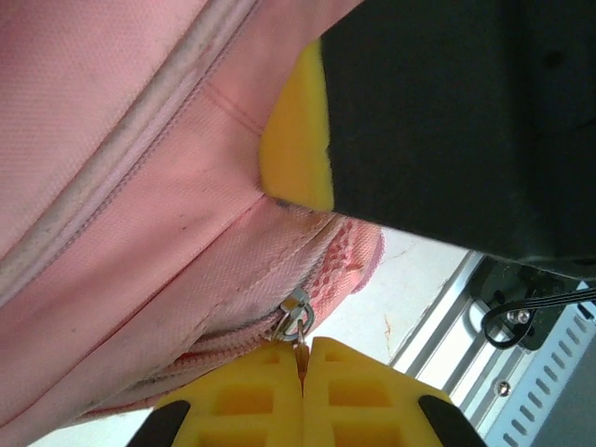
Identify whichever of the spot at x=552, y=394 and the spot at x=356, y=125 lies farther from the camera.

The spot at x=552, y=394.

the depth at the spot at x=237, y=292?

96 mm.

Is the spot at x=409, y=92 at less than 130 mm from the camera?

Yes.

